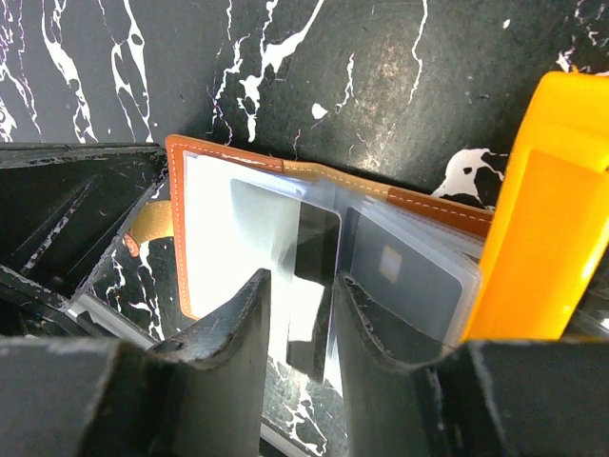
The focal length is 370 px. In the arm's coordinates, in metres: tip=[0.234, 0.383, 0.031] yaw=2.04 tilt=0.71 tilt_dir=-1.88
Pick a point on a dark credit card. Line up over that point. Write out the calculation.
Dark credit card: pixel (319, 248)
Going straight down, the gripper lands at: (306, 279)
Offset right in the image ≈ 0.007 m
Offset up in the image ≈ 0.016 m
Image right, in the arm's axes = (cos(yaw), sin(yaw)) = (cos(2.04), sin(2.04)) = (-0.452, 0.892)
Image up, in the arm's axes = (-sin(yaw), cos(yaw)) = (-0.892, -0.452)
Move = offset right × image right + offset up × image up = 0.007 × (-0.452, 0.892) + 0.016 × (-0.892, -0.452) = (-0.017, -0.001) m
Target = tip + move = (0.234, 0.383) + (-0.017, -0.001) = (0.217, 0.382) m
Length of the move = √((-0.017)² + (-0.001)²) = 0.017 m
Already lined up (within 0.02 m)? 0.017 < 0.02, so yes
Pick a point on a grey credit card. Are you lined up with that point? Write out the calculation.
Grey credit card: pixel (409, 276)
Going straight down, the gripper lands at: (306, 279)
Offset right in the image ≈ 0.043 m
Offset up in the image ≈ 0.016 m
Image right, in the arm's axes = (cos(yaw), sin(yaw)) = (cos(2.04), sin(2.04)) = (-0.452, 0.892)
Image up, in the arm's axes = (-sin(yaw), cos(yaw)) = (-0.892, -0.452)
Move = offset right × image right + offset up × image up = 0.043 × (-0.452, 0.892) + 0.016 × (-0.892, -0.452) = (-0.034, 0.031) m
Target = tip + move = (0.234, 0.383) + (-0.034, 0.031) = (0.200, 0.414) m
Length of the move = √((-0.034)² + 0.031²) = 0.046 m
Lined up (within 0.02 m)? 0.046 ≥ 0.02, so no
